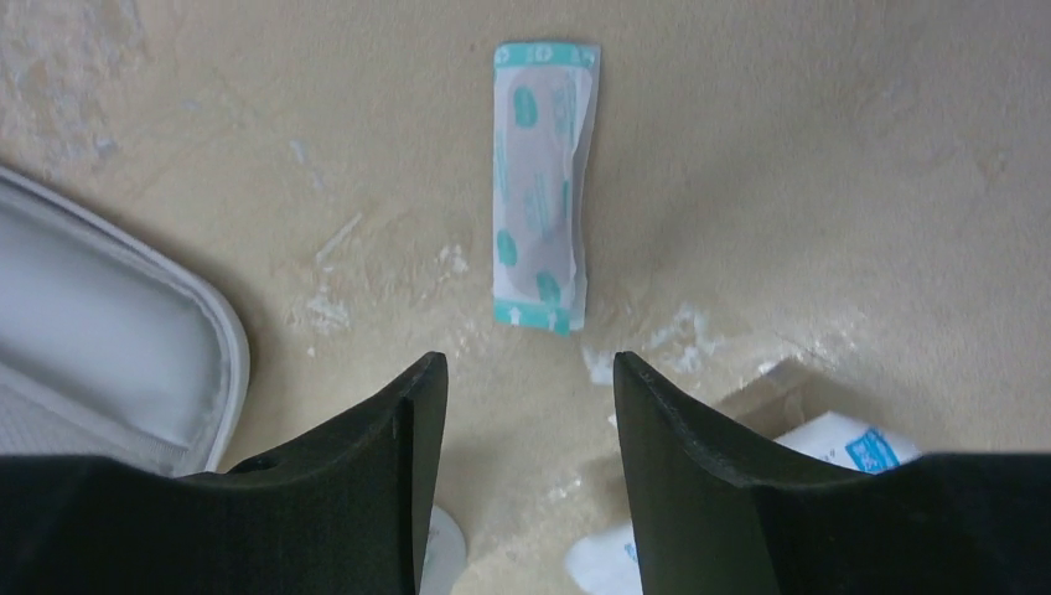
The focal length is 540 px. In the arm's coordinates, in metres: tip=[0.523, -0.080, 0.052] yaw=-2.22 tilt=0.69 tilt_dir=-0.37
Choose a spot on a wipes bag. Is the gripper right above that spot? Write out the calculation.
Wipes bag: pixel (545, 71)
Going straight down, the gripper lands at: (550, 331)
Gap right in the picture ≈ -0.001 m
Gap up in the picture ≈ 0.079 m
Picture right, in the arm's axes = (cos(yaw), sin(yaw)) = (cos(-2.22), sin(-2.22)) = (-0.605, -0.797)
Picture up, in the arm's axes = (-sin(yaw), cos(yaw)) = (0.797, -0.605)
Move = gap right * picture right + gap up * picture up = -0.001 * (-0.605, -0.797) + 0.079 * (0.797, -0.605) = (0.064, -0.047) m
Goal = tip + move = (0.523, -0.080) + (0.064, -0.047) = (0.587, -0.127) m
Length of the move = sqrt(0.064^2 + (-0.047)^2) = 0.079 m
Lined up (within 0.02 m)? 0.079 >= 0.02, so no
